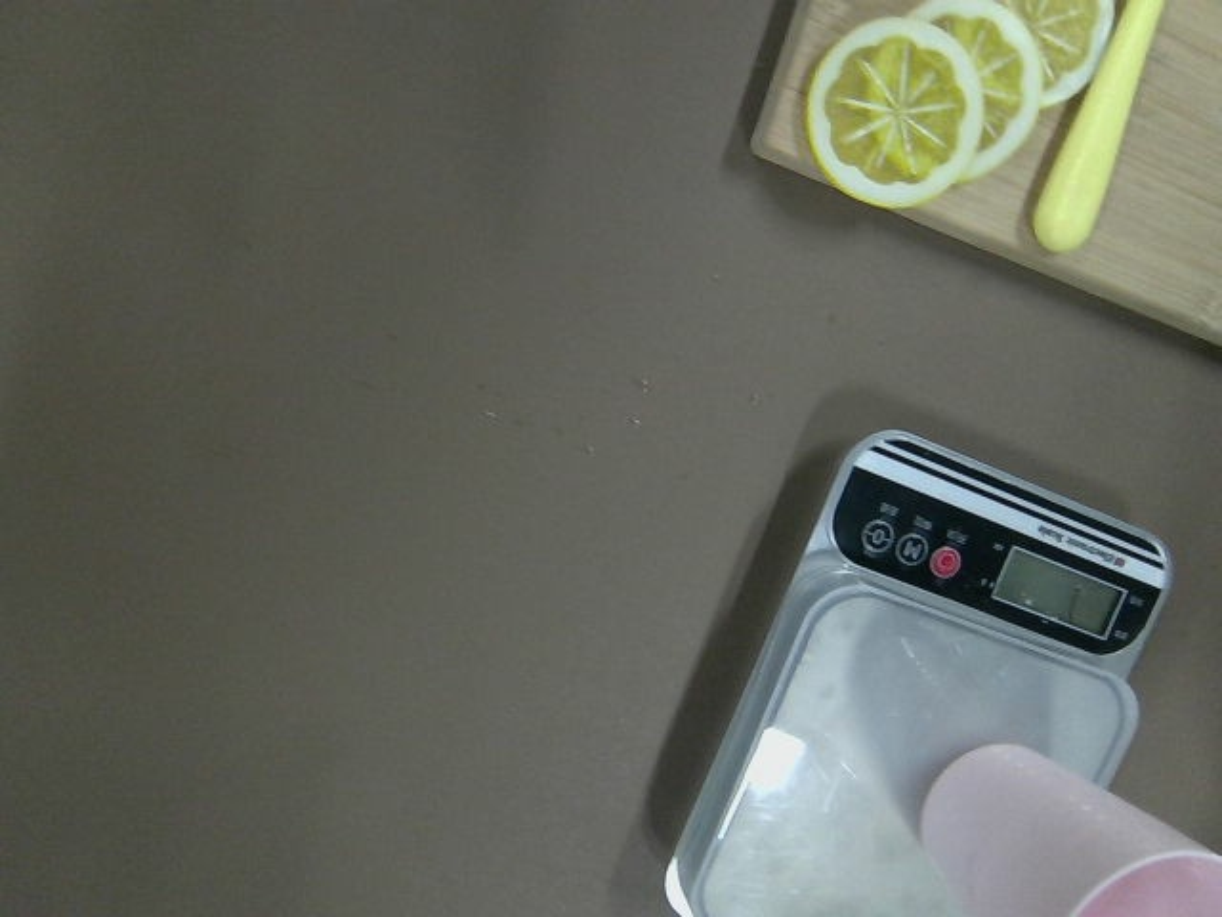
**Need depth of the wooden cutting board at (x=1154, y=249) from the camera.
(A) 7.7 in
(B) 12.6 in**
B

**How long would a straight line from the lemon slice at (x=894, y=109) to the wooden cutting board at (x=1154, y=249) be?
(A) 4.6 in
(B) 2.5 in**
A

